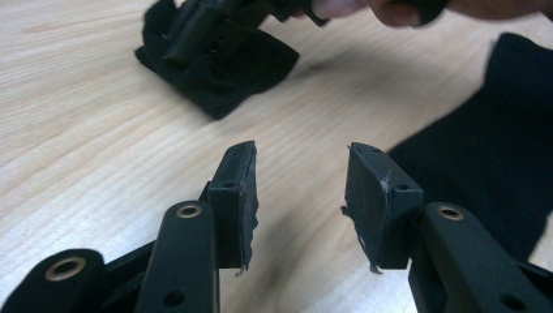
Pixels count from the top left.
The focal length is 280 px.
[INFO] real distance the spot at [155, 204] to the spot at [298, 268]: 0.069 m
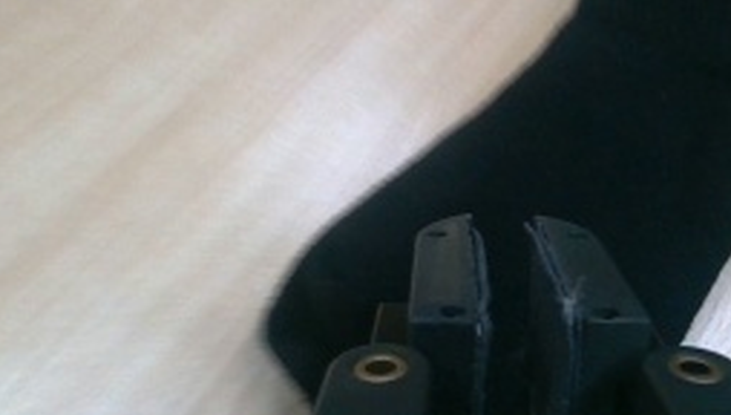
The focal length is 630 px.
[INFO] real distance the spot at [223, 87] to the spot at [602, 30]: 0.129 m
